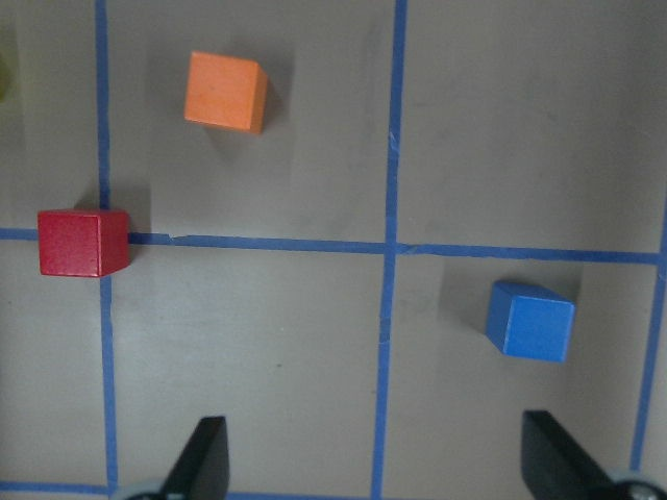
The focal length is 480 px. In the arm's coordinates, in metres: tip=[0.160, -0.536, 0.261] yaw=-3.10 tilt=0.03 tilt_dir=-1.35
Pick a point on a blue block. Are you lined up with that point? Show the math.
Blue block: pixel (528, 323)
Where the gripper would land: (352, 292)
Gap right in the image ≈ 0.135 m
Gap up in the image ≈ -0.020 m
Image right, in the arm's axes = (cos(yaw), sin(yaw)) = (cos(-3.10), sin(-3.10)) = (-0.999, -0.042)
Image up, in the arm's axes = (-sin(yaw), cos(yaw)) = (0.042, -0.999)
Move = gap right · image right + gap up · image up = 0.135 · (-0.999, -0.042) + (-0.020) · (0.042, -0.999) = (-0.136, 0.014) m
New position = tip + move = (0.160, -0.536) + (-0.136, 0.014) = (0.024, -0.522) m
Length of the move = √((-0.136)² + 0.014²) = 0.137 m
Lined up (within 0.02 m)? 0.137 ≥ 0.02, so no
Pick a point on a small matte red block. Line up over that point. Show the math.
Small matte red block: pixel (81, 242)
Where the gripper would land: (352, 292)
Gap right in the image ≈ -0.207 m
Gap up in the image ≈ 0.053 m
Image right, in the arm's axes = (cos(yaw), sin(yaw)) = (cos(-3.10), sin(-3.10)) = (-0.999, -0.042)
Image up, in the arm's axes = (-sin(yaw), cos(yaw)) = (0.042, -0.999)
Move = gap right · image right + gap up · image up = -0.207 · (-0.999, -0.042) + 0.053 · (0.042, -0.999) = (0.209, -0.044) m
New position = tip + move = (0.160, -0.536) + (0.209, -0.044) = (0.369, -0.580) m
Length of the move = √(0.209² + (-0.044)²) = 0.214 m
Already lined up (within 0.02 m)? 0.214 ≥ 0.02, so no
